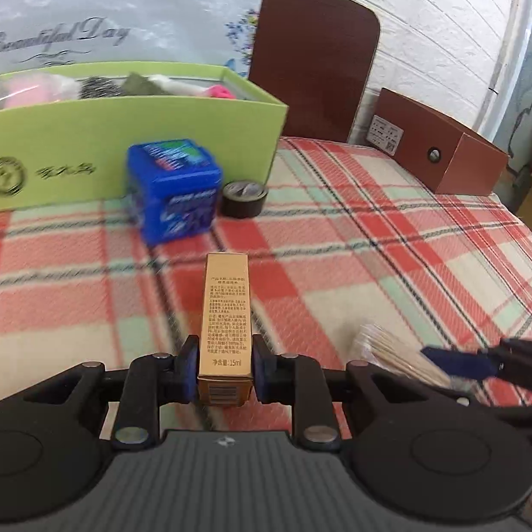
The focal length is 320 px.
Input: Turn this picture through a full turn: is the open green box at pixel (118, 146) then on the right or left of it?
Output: left
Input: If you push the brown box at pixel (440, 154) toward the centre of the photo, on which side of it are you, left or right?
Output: right
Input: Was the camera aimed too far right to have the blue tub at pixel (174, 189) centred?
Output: yes
